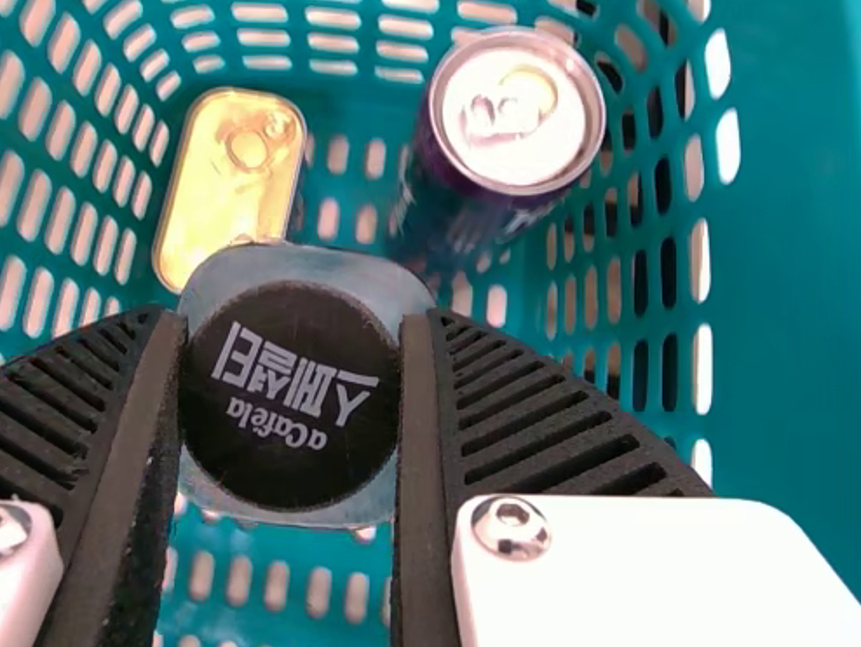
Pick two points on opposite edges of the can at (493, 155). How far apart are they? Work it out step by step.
True span ≈ 5.2 cm
Edge pixels: (415, 131), (576, 182)
Span in the image = sqrt((576 - 415)^2 + (182 - 131)^2) = 169 px
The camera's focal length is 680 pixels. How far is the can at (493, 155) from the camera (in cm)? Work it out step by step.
Distance = focal length * true span / span in the image = 680 * 5.2 / 169 = 20.9 cm
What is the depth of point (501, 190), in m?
0.205
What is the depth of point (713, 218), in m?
0.204
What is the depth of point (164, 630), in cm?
31.8
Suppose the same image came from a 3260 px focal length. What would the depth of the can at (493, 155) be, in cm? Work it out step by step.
Distance = focal length * true span / span in the image = 3260 * 5.2 / 169 = 100.3 cm
